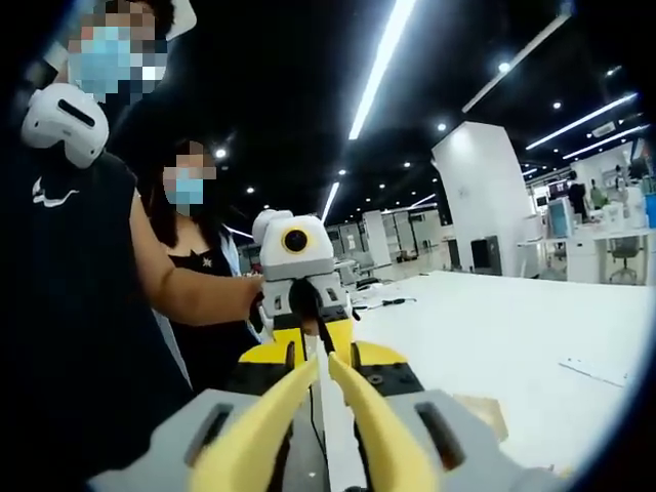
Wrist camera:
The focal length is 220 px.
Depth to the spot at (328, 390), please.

roughly 0.53 meters

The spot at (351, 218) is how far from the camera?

roughly 5.80 meters

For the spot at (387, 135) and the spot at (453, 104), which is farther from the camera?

the spot at (387, 135)

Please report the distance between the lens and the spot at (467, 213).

roughly 2.70 meters

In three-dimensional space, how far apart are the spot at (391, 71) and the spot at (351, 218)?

roughly 4.32 meters

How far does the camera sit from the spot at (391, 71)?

roughly 1.60 meters

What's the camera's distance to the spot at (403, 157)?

roughly 3.57 meters

